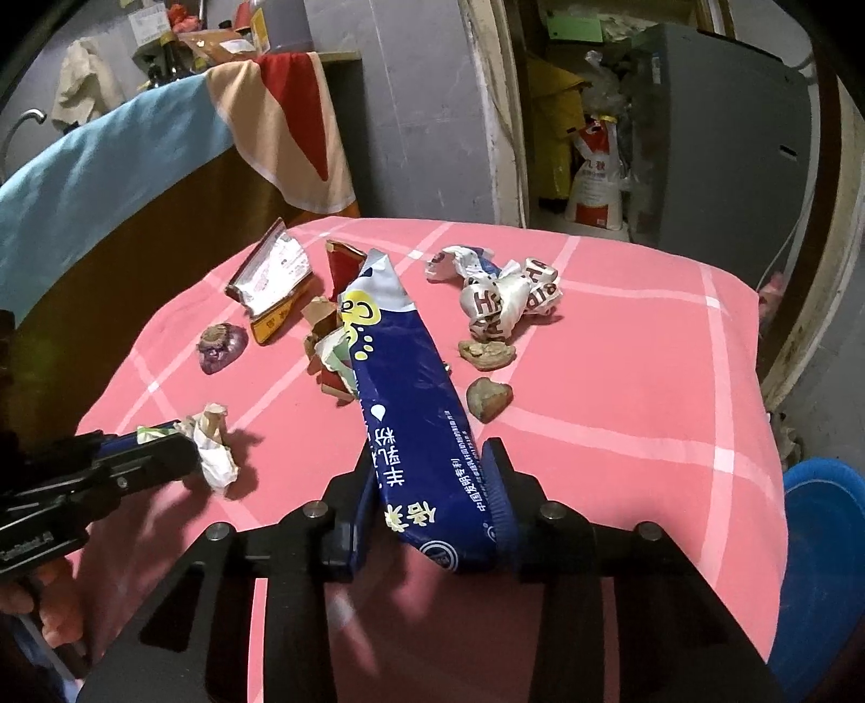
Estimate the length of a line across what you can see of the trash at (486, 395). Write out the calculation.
Real size ≈ 1.7 cm
Opposite edges: (473, 382), (501, 410)
Size in pixels = sqrt((501 - 473)^2 + (410 - 382)^2) = 40 px
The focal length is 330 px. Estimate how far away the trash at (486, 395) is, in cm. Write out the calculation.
Depth = focal length * real size / size in pixels = 330 * 1.7 / 40 = 14.0 cm
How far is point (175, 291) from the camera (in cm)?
28.8
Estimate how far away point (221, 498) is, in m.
0.12
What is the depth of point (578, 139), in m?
1.04
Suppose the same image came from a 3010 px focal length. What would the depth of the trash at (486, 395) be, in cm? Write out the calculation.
Depth = focal length * real size / size in pixels = 3010 * 1.7 / 40 = 127.9 cm
